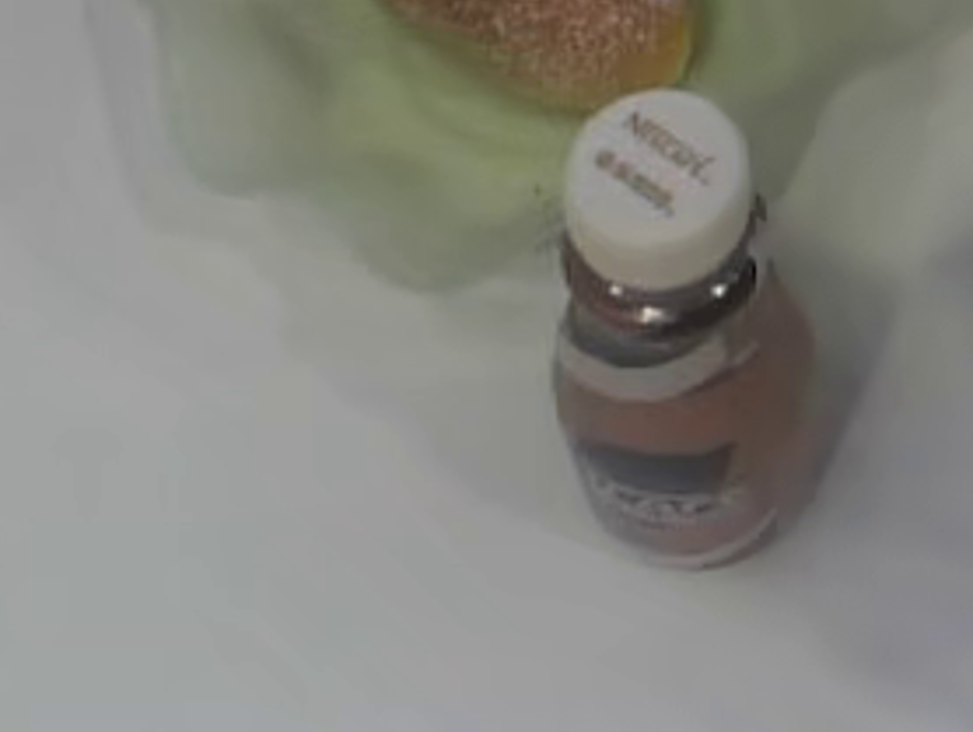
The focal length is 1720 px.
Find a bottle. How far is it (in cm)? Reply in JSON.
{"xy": [687, 348], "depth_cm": 33.0}
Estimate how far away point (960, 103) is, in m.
0.452
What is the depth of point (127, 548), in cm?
49.0
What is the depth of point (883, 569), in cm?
42.6
